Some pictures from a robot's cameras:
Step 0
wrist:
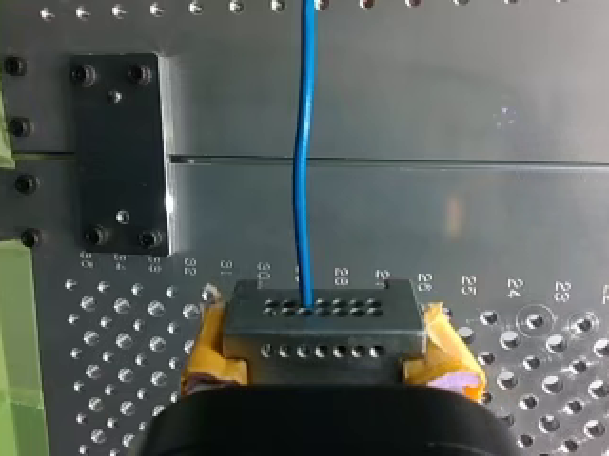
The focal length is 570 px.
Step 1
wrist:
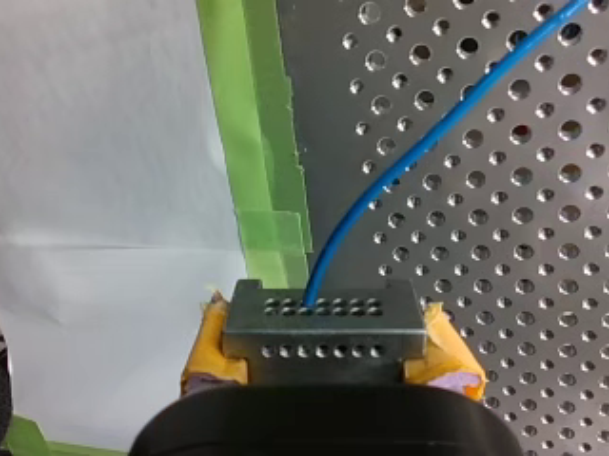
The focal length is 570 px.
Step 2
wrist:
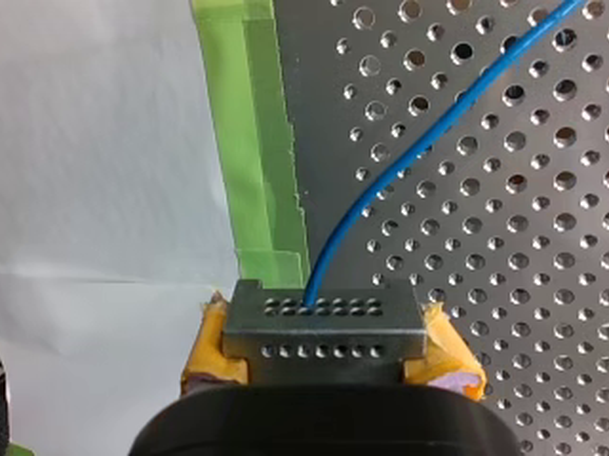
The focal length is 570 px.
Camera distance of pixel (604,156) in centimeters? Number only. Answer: 24.5
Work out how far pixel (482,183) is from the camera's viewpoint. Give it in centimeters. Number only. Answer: 26.6
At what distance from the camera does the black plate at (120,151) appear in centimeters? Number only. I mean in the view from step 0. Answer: 29.1
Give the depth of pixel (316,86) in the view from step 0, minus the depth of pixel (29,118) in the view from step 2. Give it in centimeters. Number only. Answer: -8.3
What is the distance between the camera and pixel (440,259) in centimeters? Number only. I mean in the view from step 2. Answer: 29.2
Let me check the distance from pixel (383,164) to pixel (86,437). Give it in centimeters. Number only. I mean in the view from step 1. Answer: 37.2
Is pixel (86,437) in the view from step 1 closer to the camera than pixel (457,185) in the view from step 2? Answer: no
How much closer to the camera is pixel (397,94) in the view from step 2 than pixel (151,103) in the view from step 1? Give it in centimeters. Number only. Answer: 5.1
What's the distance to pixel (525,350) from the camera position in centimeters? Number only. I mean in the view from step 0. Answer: 26.3
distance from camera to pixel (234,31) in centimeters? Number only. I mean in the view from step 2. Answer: 27.1
